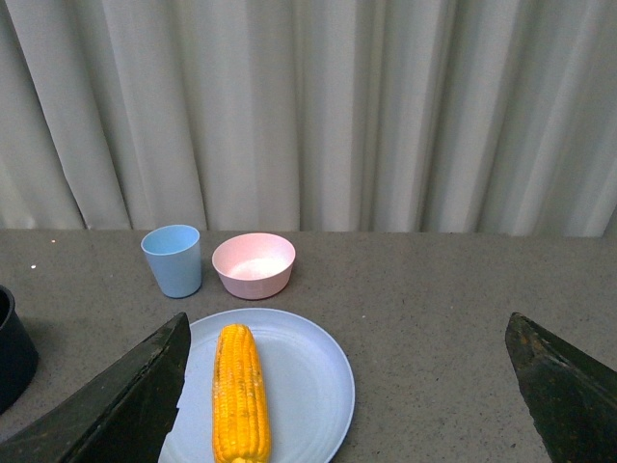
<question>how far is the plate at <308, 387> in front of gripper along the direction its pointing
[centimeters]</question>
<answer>19.5</answer>
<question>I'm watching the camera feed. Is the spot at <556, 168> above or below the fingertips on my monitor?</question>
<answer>above</answer>
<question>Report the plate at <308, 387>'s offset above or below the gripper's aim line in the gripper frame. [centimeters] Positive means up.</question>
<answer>-27.1</answer>
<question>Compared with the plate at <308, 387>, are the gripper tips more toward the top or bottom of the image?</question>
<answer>top</answer>
